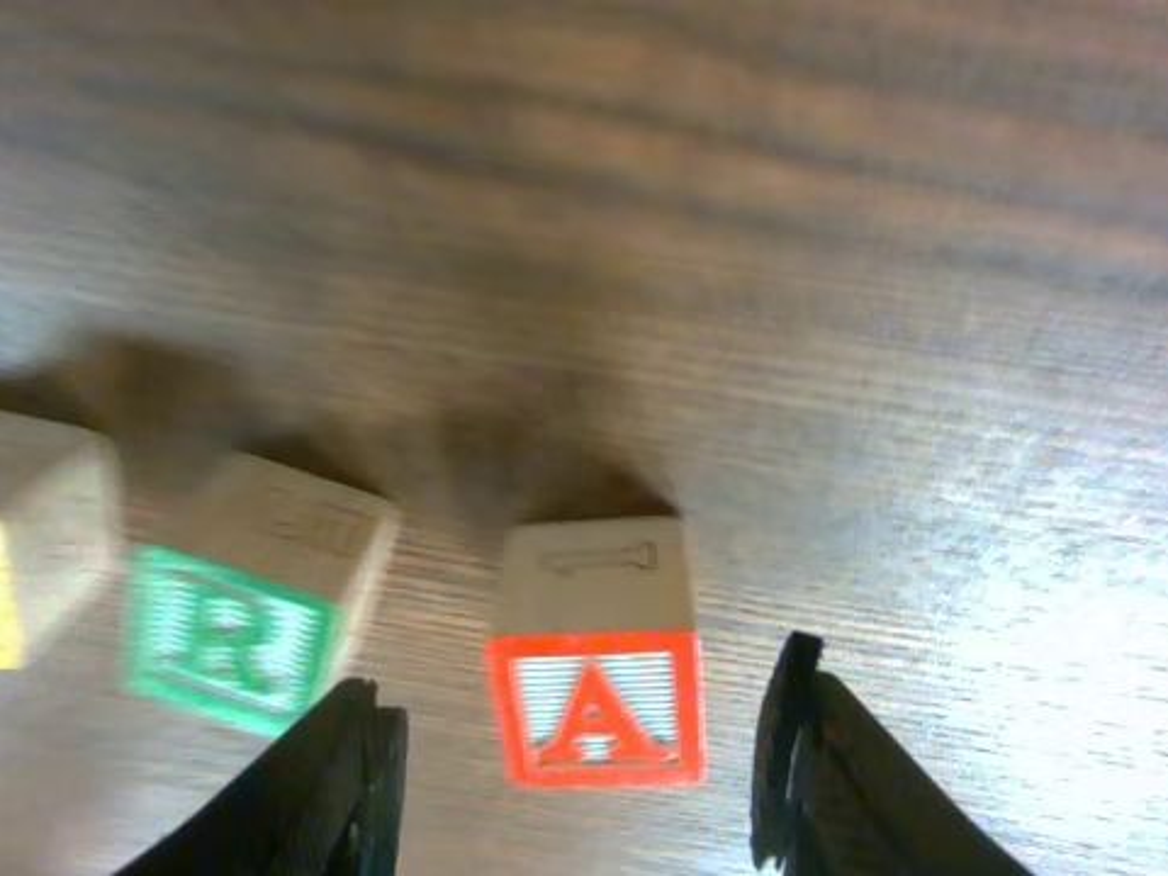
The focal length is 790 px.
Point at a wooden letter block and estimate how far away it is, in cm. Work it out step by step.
Location: (259, 575)
Opposite edges: (210, 715), (291, 470)
Size in the image = sqrt((291 - 210)**2 + (715 - 470)**2) = 258 px
Actual size ~ 4.0 cm
Distance from the camera = focal length * actual size / size in the image = 790 * 4.0 / 258 = 12.2 cm
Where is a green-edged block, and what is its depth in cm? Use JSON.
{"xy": [232, 633], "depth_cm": 11.5}
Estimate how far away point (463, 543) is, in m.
0.14
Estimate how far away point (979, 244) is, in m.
0.11
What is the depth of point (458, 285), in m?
0.12
